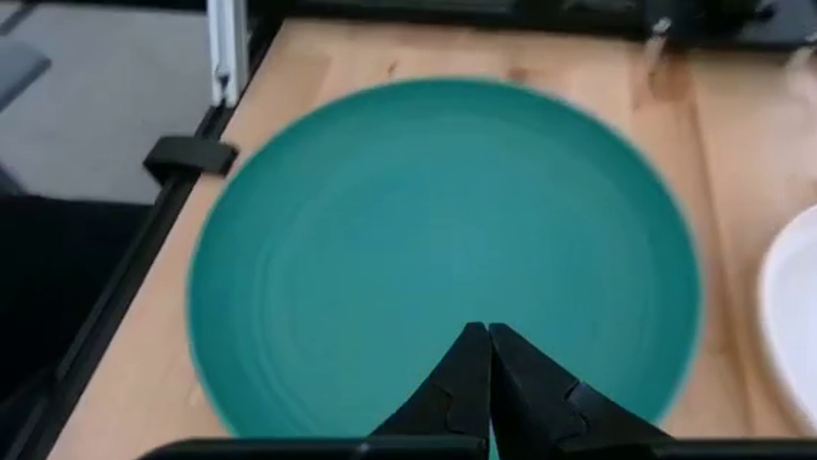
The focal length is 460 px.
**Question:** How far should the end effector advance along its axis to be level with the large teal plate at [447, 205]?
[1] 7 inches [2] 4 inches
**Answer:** 1

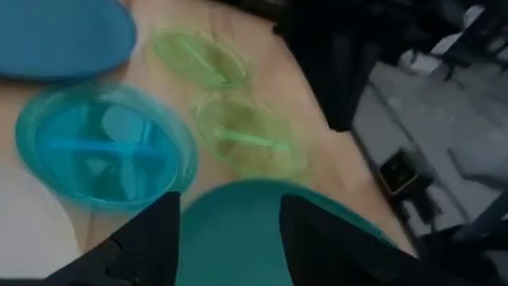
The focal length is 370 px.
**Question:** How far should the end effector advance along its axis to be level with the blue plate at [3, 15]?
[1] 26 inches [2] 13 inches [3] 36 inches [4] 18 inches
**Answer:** 2

